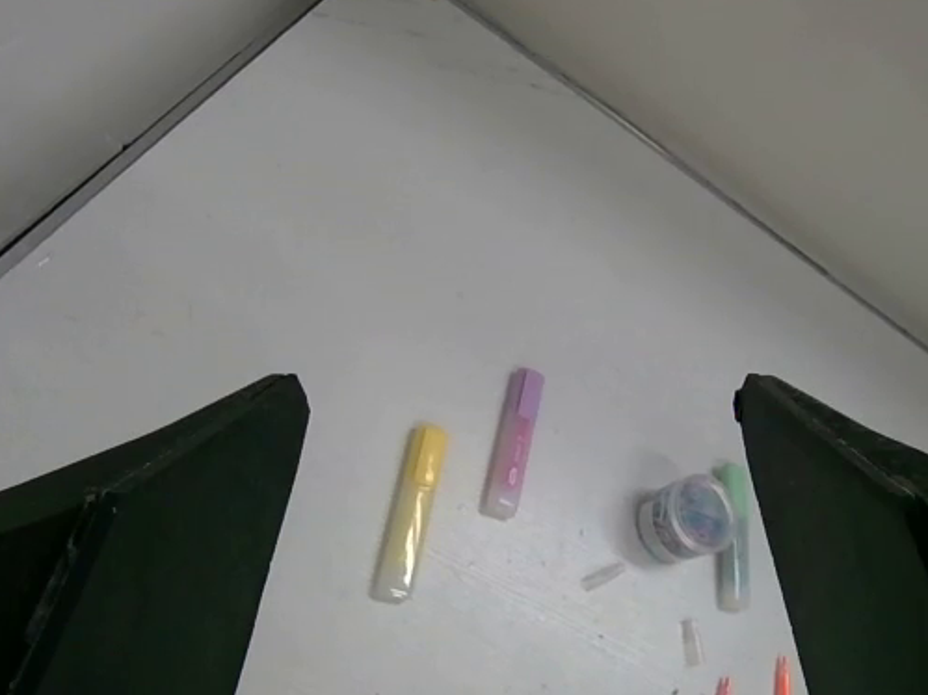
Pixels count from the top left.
The TCP must translate sideways to align with the yellow highlighter located at (426, 443), by 8 centimeters left.
Only counting the approach direction, the yellow highlighter located at (426, 443) is forward of the fingertip plane by 17 centimeters.
